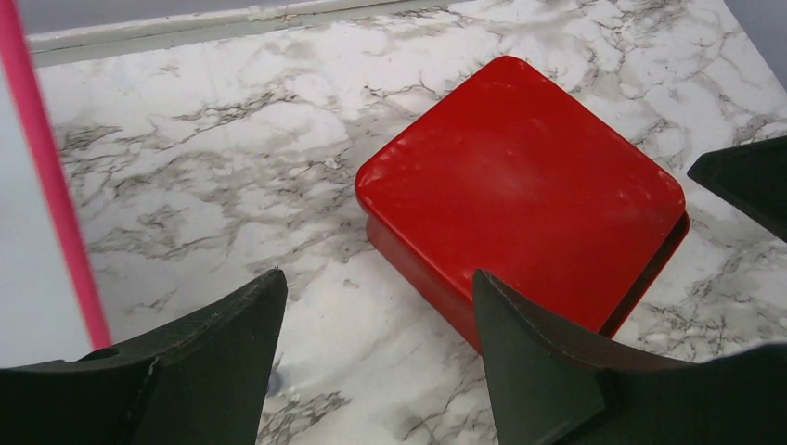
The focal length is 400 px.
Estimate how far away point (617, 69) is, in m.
0.421
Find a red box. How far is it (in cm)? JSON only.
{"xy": [509, 189], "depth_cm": 28.0}
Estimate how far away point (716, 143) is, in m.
0.410
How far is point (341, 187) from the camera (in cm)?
33.3
